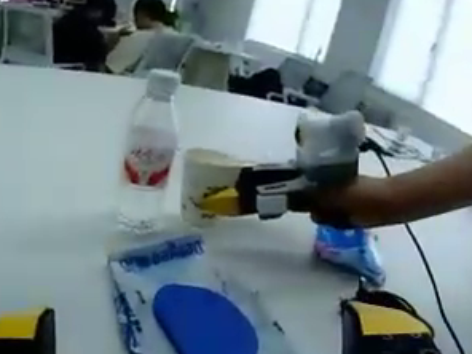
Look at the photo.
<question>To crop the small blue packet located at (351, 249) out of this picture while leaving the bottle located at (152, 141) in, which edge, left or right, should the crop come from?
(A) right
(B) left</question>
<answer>(A) right</answer>
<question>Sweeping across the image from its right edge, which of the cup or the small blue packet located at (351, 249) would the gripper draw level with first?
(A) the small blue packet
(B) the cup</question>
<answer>(A) the small blue packet</answer>
